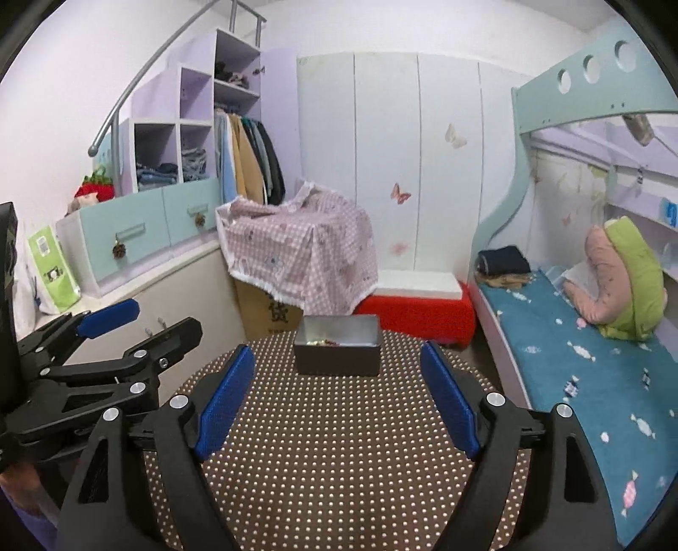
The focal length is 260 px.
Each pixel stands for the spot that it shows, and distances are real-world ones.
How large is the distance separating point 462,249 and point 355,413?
150.7cm

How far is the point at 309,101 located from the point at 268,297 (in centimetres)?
126.3

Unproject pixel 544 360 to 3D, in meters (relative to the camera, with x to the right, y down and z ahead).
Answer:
(0.805, 0.297, 0.731)

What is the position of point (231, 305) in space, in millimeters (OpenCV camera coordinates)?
(-491, 112, 1189)

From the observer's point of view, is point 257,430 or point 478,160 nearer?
point 257,430

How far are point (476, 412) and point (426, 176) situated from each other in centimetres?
161.7

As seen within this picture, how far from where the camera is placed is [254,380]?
425 millimetres

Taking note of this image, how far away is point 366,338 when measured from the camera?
504 millimetres

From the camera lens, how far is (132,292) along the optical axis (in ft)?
2.142

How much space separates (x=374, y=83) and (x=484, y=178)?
89.9 centimetres

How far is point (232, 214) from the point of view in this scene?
3.561ft

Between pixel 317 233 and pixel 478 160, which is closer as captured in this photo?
pixel 317 233

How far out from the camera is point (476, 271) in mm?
1438

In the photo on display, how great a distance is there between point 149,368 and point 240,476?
267mm

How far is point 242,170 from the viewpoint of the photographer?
118.3 cm

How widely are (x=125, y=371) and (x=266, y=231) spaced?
975 mm

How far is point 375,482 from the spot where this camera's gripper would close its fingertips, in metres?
0.240

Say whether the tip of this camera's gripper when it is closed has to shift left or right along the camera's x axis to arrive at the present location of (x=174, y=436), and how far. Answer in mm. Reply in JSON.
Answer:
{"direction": "left", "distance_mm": 50}

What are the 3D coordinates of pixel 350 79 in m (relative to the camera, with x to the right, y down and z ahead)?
(0.104, -1.269, 1.281)

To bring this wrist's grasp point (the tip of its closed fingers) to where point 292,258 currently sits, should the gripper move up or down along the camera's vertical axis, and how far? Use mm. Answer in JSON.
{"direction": "up", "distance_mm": 128}

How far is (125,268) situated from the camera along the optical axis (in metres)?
0.697

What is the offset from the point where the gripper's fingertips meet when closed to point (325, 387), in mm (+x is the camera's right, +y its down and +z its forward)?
(-15, 137, 279)

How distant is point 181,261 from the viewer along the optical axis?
88.2 cm

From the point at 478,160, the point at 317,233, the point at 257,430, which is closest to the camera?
the point at 257,430

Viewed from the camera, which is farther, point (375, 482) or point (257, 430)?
point (257, 430)

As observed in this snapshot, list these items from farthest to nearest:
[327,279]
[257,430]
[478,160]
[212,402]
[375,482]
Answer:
[478,160] → [327,279] → [257,430] → [375,482] → [212,402]

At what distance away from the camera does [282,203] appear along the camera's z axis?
160.3 cm
